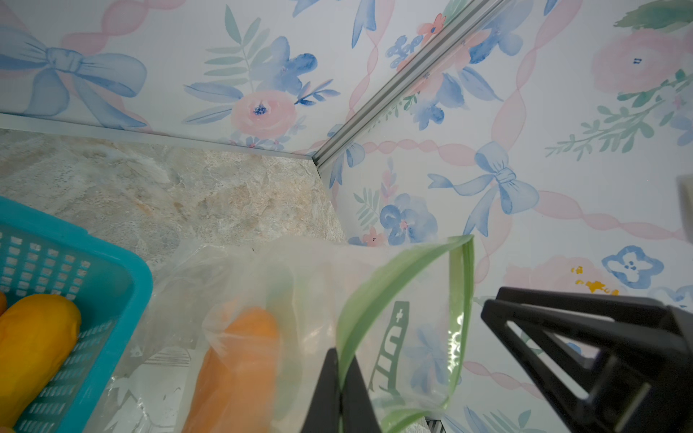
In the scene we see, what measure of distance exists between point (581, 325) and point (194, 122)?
1.738ft

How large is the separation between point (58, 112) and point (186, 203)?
175 mm

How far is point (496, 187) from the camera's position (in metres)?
0.493

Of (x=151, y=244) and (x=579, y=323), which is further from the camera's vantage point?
(x=151, y=244)

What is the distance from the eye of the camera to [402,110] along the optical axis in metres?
0.586

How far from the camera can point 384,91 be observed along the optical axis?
577mm

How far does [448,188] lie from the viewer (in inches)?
21.45

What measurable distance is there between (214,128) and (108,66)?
0.170 meters

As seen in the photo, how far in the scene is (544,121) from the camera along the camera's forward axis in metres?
0.440

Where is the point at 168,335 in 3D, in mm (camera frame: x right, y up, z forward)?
(-213, -132, 298)

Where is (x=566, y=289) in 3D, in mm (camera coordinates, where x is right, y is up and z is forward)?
(414, -119, 445)

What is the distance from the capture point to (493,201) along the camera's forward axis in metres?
0.499

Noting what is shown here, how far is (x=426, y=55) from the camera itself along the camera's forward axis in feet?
1.691

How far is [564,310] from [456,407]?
0.579 m

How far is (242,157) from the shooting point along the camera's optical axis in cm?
50.4

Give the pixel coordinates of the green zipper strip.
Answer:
(394, 278)

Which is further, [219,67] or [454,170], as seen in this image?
[454,170]

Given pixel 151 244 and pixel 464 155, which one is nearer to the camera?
pixel 151 244
